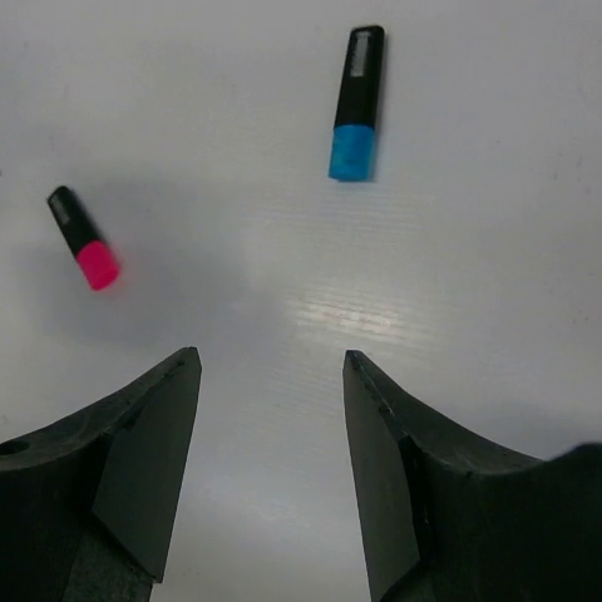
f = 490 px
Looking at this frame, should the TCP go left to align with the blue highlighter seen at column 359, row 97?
no
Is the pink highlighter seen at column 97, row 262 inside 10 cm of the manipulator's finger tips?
no
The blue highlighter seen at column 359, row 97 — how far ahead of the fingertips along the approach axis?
The blue highlighter seen at column 359, row 97: 22.2 cm.
